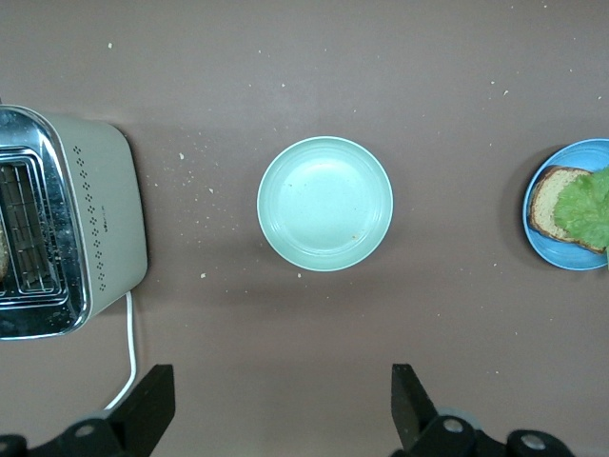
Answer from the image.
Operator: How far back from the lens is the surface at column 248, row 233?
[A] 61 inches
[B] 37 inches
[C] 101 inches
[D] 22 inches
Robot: D
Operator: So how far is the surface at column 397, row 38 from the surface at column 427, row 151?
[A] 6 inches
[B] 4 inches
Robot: A
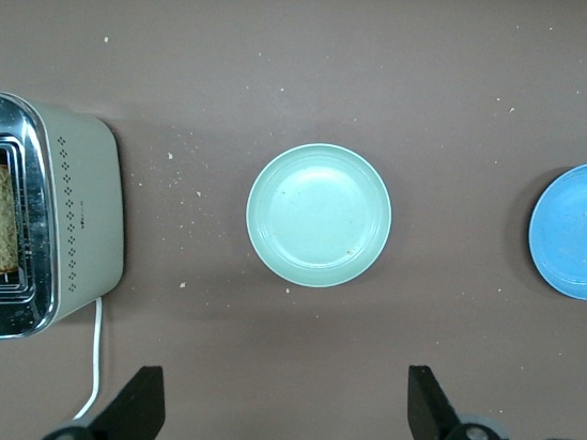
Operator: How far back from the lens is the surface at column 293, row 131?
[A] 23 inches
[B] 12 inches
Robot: A
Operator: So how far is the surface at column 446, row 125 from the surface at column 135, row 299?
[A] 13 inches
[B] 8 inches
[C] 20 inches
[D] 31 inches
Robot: C
